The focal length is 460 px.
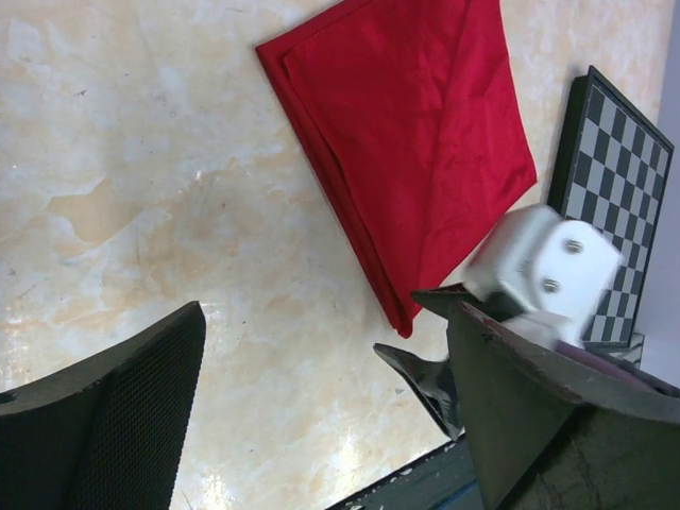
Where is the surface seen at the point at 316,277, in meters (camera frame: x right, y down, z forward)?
(-0.017, 0.016, 0.321)

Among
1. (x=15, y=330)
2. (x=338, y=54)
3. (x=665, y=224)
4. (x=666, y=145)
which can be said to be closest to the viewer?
(x=15, y=330)

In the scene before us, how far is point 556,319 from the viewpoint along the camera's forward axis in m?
0.17

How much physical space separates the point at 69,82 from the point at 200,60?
6.8 cm

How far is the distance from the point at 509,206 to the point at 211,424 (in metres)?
0.34

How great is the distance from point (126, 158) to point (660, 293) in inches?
33.31

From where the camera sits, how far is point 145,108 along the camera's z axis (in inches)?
9.10

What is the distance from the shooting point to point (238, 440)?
0.985 ft

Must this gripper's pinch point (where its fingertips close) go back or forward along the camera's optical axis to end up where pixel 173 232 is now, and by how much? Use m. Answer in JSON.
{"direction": "forward", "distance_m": 0.102}

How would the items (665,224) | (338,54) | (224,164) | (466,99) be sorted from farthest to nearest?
(665,224)
(466,99)
(338,54)
(224,164)

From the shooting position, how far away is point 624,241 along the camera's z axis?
0.62m

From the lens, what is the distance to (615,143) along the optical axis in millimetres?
559

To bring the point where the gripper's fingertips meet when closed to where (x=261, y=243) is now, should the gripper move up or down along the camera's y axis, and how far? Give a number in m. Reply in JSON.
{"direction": "up", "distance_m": 0.026}

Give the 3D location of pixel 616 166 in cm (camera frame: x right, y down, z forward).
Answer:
(34.0, -10.9, 57.1)

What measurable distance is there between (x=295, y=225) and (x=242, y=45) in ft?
0.37

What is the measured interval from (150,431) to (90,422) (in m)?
0.03

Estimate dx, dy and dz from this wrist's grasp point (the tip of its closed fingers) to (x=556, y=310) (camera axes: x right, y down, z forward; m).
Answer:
(0.087, 0.002, 0.027)

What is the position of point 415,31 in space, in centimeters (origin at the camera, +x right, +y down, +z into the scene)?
(5.6, -16.6, 34.1)

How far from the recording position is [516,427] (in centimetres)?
9.5

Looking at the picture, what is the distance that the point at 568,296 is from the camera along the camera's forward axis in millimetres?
178

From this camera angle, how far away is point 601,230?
572 millimetres

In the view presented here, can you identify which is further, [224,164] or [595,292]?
[224,164]

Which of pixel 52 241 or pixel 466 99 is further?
pixel 466 99

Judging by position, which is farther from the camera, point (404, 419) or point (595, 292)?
point (404, 419)

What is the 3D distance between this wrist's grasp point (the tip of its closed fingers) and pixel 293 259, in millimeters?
160

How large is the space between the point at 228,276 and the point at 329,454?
175 mm

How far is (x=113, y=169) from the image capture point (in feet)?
0.74
